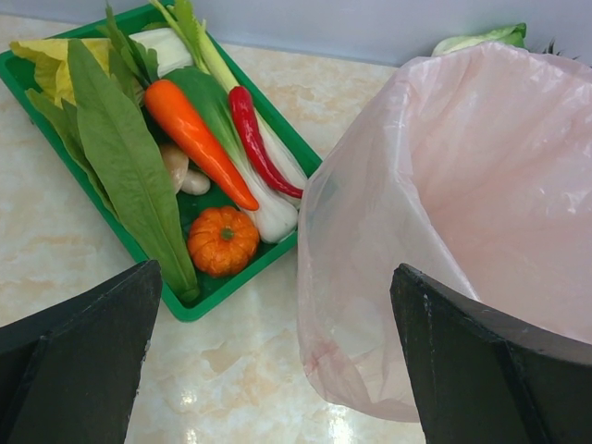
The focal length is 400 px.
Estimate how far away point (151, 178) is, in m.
0.391
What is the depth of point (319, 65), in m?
0.642
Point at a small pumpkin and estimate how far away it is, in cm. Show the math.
Pixel: (223, 240)
Edge pixels: (206, 273), (237, 210)
Apparent size = √((237 − 206)² + (273 − 210)²) = 70 px
True size ≈ 7.6 cm
Distance from the camera = focal length × true size / apparent size = 400 × 7.6 / 70 = 43.4 cm
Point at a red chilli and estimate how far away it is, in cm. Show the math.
Pixel: (241, 108)
Edge pixels: (230, 91), (286, 195)
Apparent size = √((286 − 230)² + (195 − 91)²) = 118 px
True size ≈ 13.5 cm
Distance from the camera = focal length × true size / apparent size = 400 × 13.5 / 118 = 45.8 cm
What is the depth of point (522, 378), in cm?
7.0
